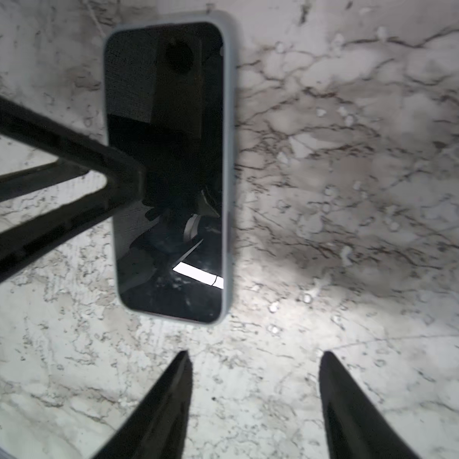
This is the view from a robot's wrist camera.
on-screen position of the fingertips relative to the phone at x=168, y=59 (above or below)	Below.
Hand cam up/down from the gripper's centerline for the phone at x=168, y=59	Up.
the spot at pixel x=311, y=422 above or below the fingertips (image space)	Below.
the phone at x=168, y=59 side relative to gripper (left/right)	Left.
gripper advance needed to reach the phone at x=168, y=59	9.1 cm.
